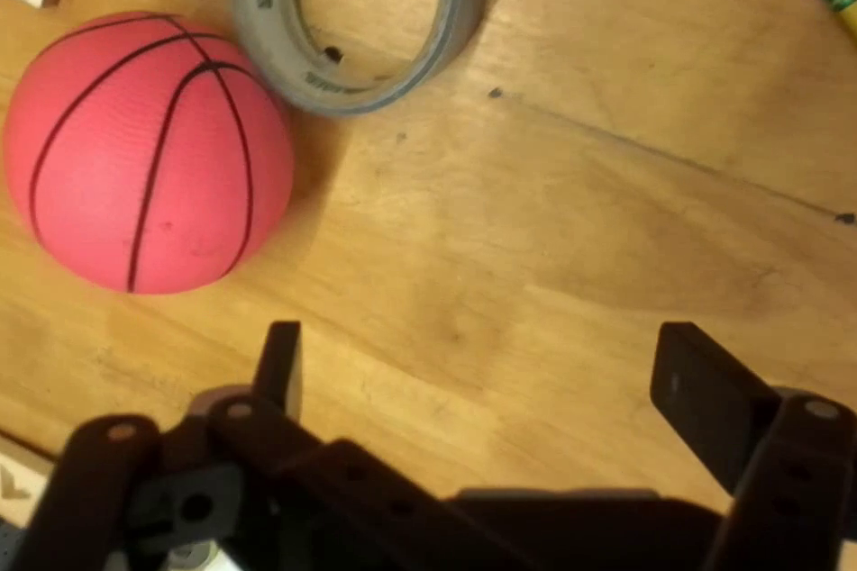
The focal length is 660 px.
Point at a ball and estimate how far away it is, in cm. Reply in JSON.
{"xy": [150, 151], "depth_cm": 24.3}
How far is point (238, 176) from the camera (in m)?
0.260
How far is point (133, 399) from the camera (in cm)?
44.4
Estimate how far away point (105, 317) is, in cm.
42.5
